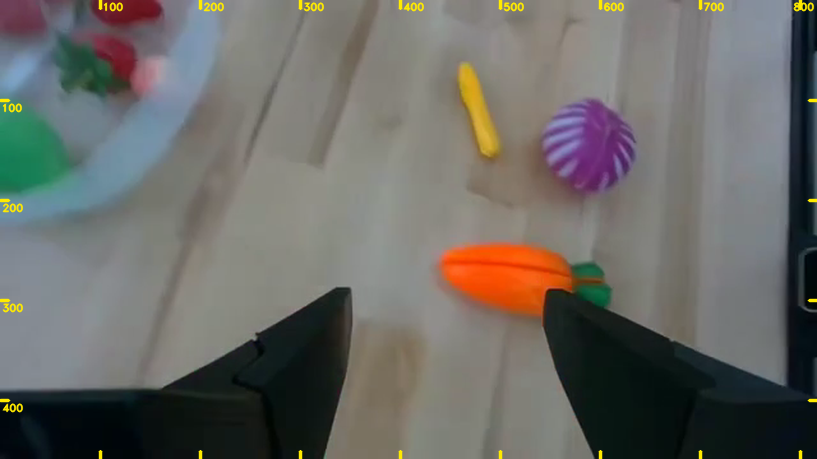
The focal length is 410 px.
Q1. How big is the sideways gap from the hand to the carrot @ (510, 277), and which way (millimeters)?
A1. 41 millimetres to the right.

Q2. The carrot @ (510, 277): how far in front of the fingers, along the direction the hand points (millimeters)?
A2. 98 millimetres.

